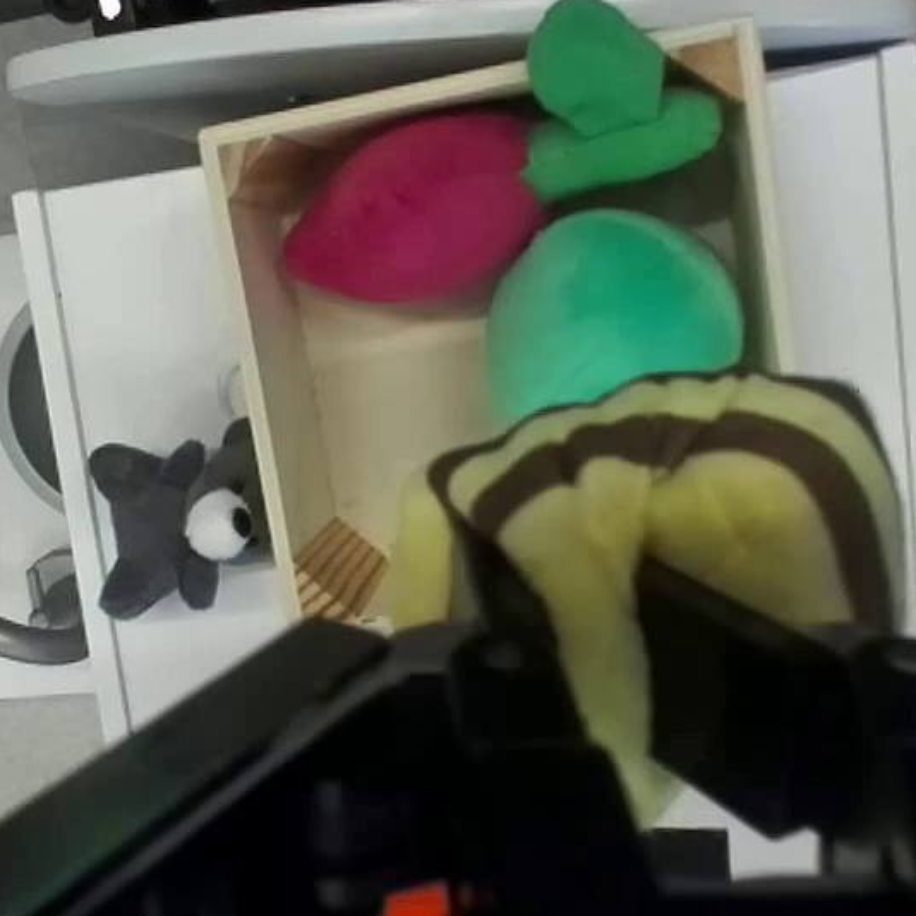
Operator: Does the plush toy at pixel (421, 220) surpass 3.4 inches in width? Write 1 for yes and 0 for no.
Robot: 0
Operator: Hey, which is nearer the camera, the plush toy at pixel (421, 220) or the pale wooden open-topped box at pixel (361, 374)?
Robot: plush toy
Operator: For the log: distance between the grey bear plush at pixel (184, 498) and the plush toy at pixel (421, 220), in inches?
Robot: 4.4
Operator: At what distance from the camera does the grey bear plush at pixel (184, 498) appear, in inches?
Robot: 14.4
